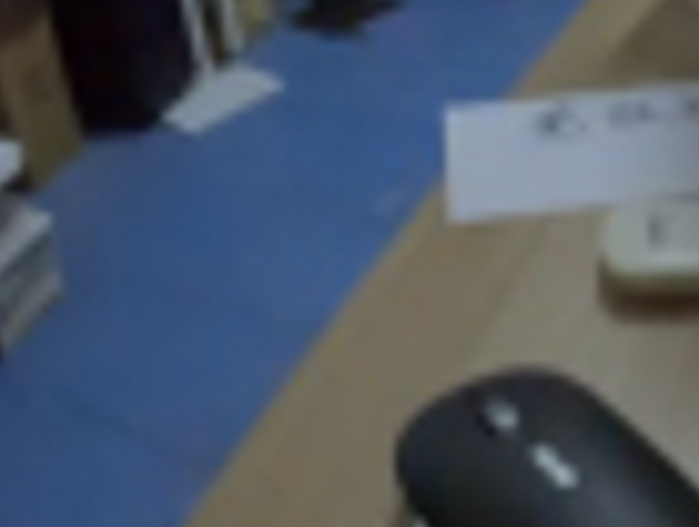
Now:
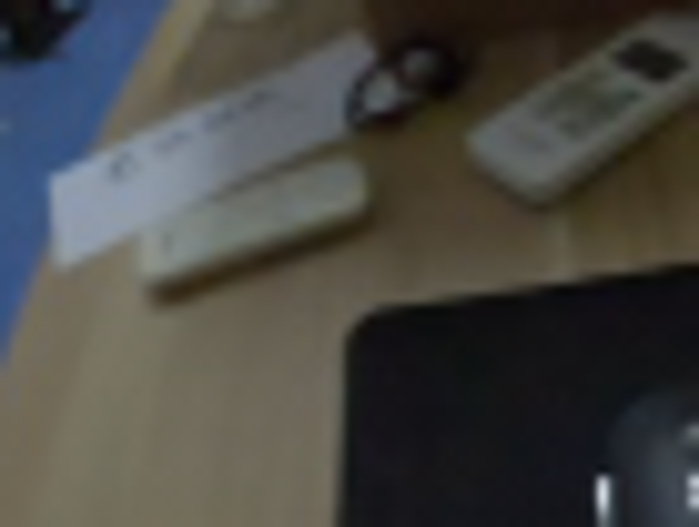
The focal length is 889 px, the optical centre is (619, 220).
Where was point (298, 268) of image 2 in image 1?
out of view
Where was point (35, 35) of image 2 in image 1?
[339, 10]
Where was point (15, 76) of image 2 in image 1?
[307, 42]
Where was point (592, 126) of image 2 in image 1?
out of view
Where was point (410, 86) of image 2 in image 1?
out of view
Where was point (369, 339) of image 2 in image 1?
out of view
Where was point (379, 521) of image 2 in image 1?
out of view
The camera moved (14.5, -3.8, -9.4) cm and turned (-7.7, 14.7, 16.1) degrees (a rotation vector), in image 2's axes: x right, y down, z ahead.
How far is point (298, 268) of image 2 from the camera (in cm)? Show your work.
In image 1: out of view, so can't triangulate
Depth by eye: about 38.0 cm
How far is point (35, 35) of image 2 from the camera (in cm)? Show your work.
In image 1: (339, 10)
Lens distortion: too large to triangulate
Depth by eye: about 210.7 cm
